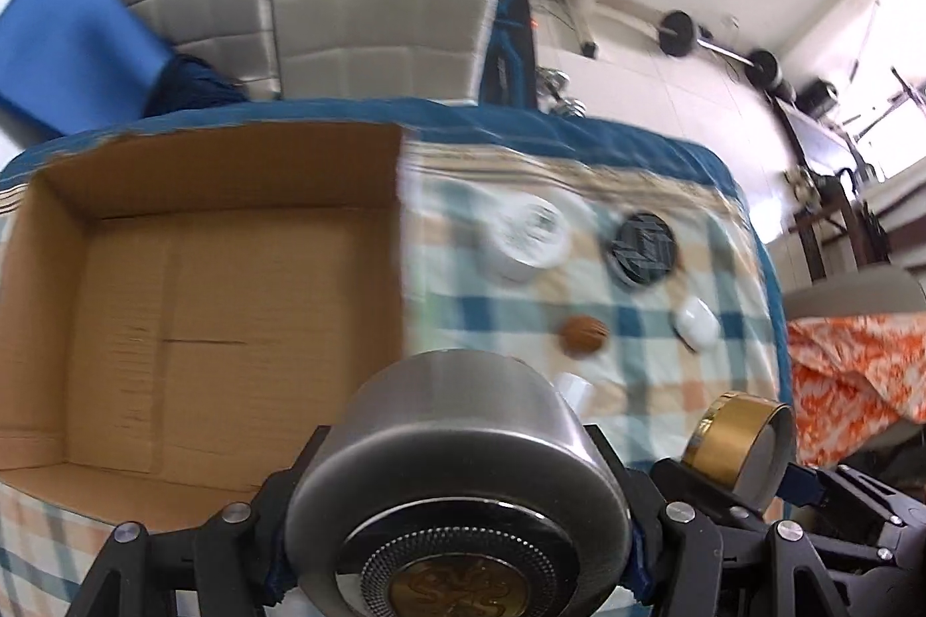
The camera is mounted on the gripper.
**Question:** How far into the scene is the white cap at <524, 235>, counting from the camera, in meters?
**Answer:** 0.325m.

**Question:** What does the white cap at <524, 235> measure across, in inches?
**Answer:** 2.9in.

